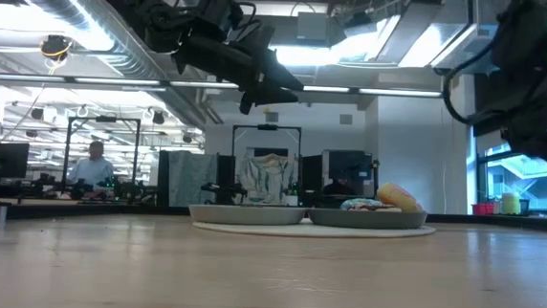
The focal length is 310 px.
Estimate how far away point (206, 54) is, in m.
0.512
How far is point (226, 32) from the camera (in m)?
0.544
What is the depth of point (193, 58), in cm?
51.8
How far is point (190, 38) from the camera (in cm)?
50.8
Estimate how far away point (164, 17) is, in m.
0.477
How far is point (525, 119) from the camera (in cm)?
30.7
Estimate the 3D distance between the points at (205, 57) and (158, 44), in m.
0.075
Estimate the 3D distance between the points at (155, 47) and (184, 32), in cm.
6.2
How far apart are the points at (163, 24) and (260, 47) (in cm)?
15.8
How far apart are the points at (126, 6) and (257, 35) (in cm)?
20.3
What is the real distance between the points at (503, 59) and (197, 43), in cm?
42.9
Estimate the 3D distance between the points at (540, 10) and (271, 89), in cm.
39.2
